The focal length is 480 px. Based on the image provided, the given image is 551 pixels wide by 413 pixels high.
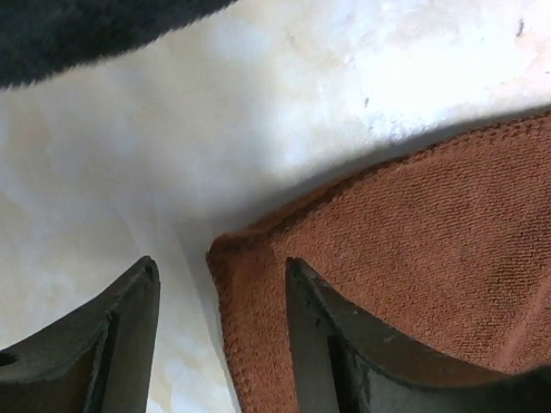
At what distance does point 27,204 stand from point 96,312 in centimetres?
6.1

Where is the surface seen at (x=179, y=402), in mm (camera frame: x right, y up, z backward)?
(-34, -70, -169)

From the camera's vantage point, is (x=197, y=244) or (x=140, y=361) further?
(x=197, y=244)

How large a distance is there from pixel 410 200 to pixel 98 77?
4.16 inches

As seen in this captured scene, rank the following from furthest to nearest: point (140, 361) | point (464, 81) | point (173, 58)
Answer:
point (464, 81) → point (173, 58) → point (140, 361)

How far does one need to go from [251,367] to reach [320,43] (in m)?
0.11

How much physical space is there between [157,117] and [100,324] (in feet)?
0.23

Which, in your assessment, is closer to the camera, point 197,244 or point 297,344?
point 297,344

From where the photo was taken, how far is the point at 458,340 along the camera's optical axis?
18.5cm

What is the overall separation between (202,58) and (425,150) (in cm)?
7.7

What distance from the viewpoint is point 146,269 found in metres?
0.13

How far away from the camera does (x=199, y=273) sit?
157 millimetres

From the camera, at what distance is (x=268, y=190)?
154mm

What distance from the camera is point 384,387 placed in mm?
63

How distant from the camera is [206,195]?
15.0 centimetres

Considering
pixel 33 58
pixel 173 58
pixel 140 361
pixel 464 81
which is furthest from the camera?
pixel 464 81

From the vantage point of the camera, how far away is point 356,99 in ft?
0.50

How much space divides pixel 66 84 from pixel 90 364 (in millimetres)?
90

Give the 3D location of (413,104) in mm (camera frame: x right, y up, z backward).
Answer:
(43, 32, -156)

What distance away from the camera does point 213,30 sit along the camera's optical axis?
13.7 centimetres

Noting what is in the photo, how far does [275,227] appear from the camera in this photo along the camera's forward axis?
15.7cm

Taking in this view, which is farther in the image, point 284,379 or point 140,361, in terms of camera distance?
point 284,379

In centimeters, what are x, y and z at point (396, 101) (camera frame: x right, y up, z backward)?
(3.7, 3.2, -15.4)
